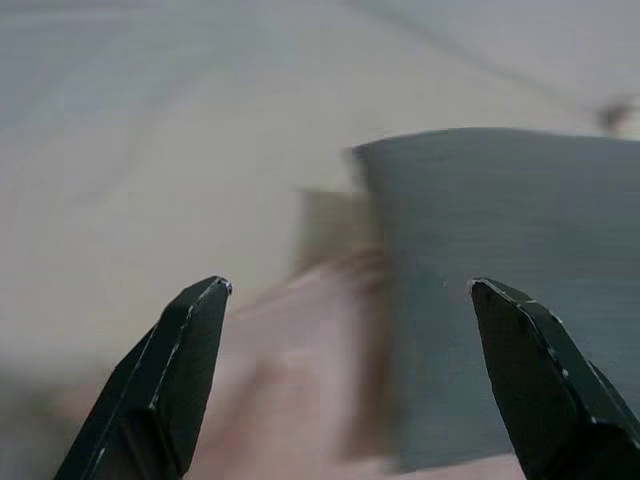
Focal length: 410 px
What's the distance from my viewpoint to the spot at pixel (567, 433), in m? about 0.070 metres
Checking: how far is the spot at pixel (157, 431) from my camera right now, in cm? about 7.0 centimetres
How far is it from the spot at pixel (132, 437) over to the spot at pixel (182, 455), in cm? about 1.6 centimetres
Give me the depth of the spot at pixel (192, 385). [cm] about 8.3 centimetres
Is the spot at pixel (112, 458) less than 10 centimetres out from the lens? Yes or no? yes
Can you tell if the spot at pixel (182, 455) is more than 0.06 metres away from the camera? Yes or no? yes
